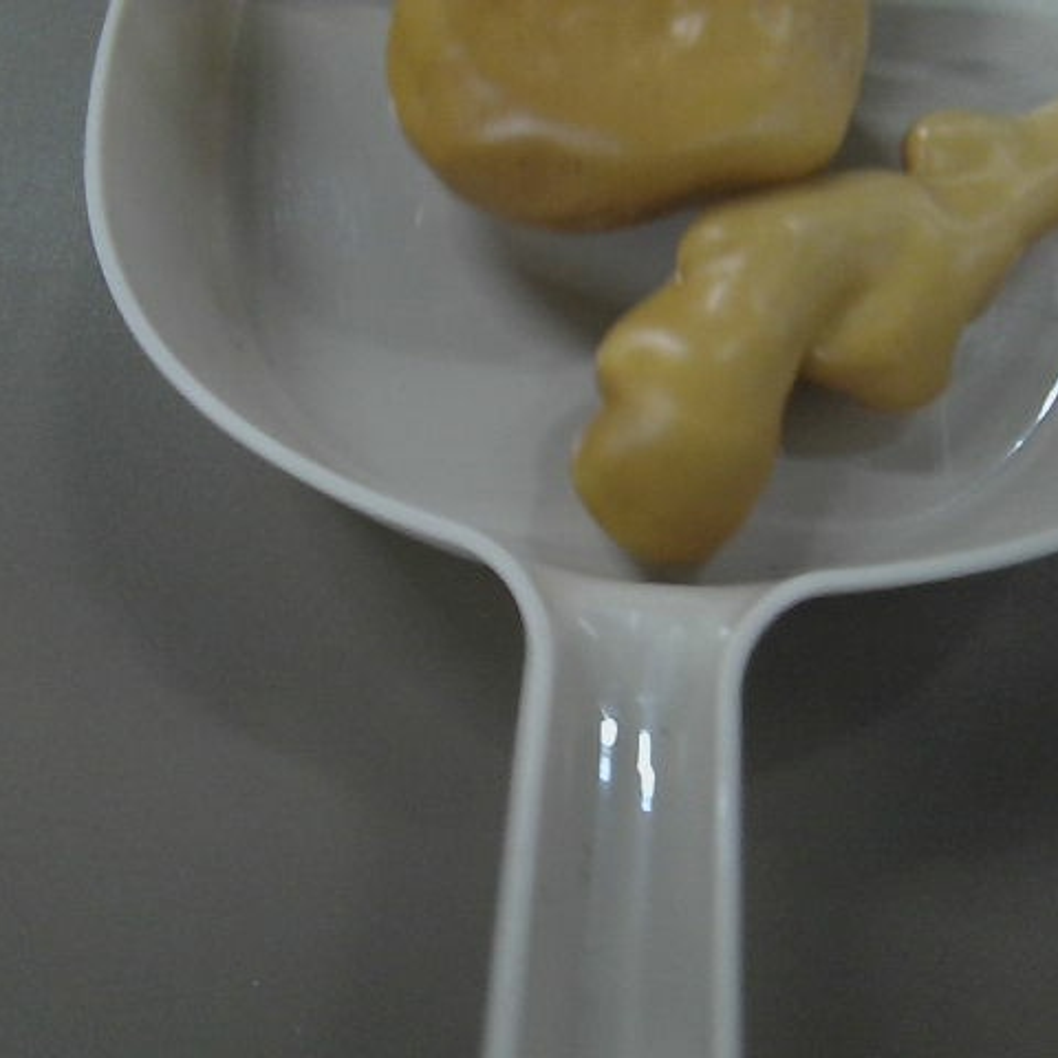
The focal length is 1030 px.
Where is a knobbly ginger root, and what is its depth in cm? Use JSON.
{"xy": [845, 281], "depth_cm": 18.7}
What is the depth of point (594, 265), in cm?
22.9
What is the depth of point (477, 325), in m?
0.228
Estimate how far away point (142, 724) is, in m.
0.215
